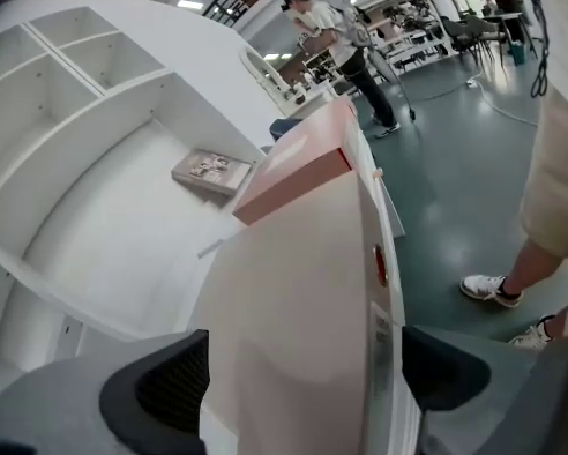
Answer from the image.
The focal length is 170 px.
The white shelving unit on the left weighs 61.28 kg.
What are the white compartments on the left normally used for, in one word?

Storage

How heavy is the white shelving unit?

61.28 kg

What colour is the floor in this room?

The floor is a dark grey-green.

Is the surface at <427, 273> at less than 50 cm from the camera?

no

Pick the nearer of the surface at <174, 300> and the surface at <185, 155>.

the surface at <174, 300>

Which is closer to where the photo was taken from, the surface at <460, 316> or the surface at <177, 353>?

the surface at <177, 353>

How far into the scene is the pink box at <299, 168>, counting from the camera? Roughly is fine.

22 cm

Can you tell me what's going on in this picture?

A gripper is at a pale box-like file on a white surface beside empty white shelving, with a pinkish box just beyond it and people standing in a large room.

